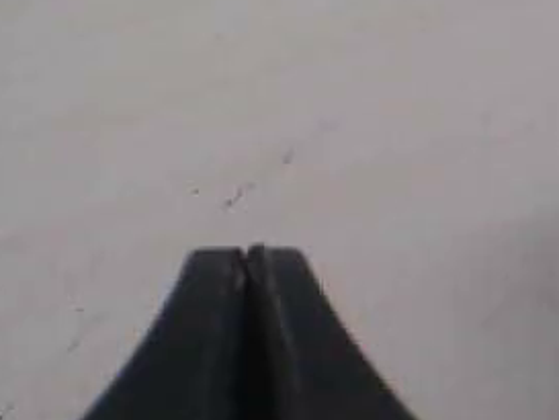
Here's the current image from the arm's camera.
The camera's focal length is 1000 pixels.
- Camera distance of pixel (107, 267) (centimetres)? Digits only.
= 37.6
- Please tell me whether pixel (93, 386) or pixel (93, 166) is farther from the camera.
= pixel (93, 166)
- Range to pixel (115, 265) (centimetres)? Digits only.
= 37.6
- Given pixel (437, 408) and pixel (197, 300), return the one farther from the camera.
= pixel (437, 408)
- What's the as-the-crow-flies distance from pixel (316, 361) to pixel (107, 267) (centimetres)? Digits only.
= 29.2
